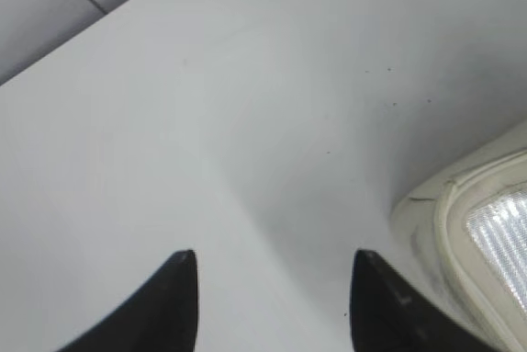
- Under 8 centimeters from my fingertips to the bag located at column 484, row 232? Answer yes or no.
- No
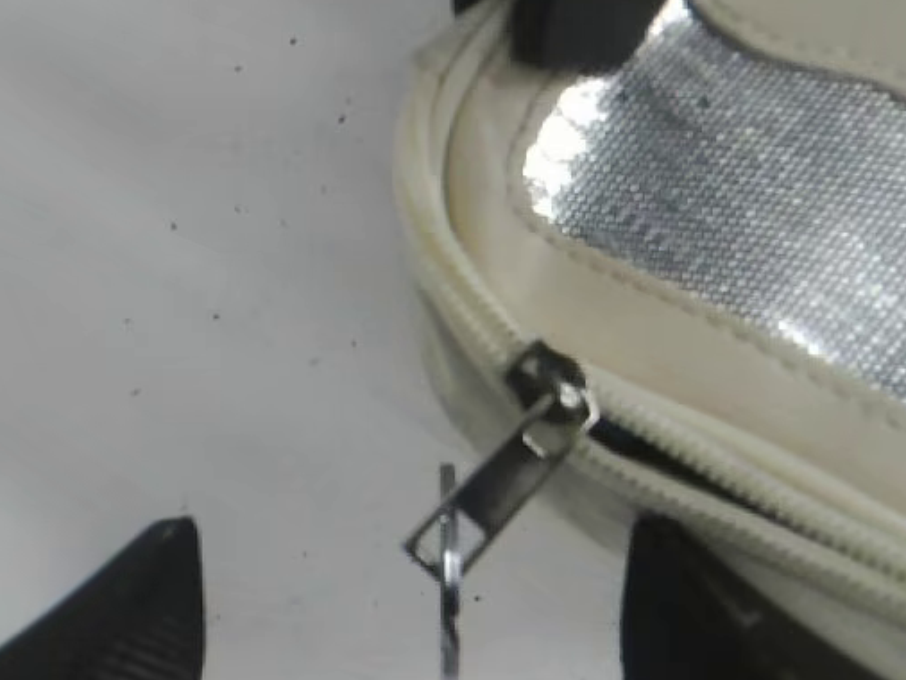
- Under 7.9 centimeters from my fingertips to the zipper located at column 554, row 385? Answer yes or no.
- Yes
